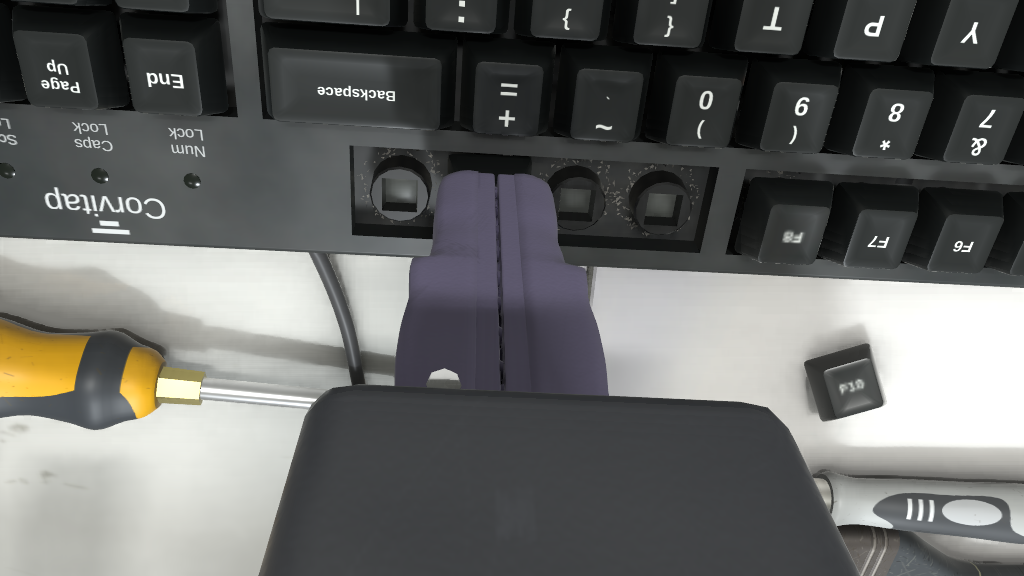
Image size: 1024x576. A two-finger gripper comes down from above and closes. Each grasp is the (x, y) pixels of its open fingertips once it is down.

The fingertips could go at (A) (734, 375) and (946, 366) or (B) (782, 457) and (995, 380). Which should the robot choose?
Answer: A

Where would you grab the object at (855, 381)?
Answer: [[770, 412], [910, 338]]

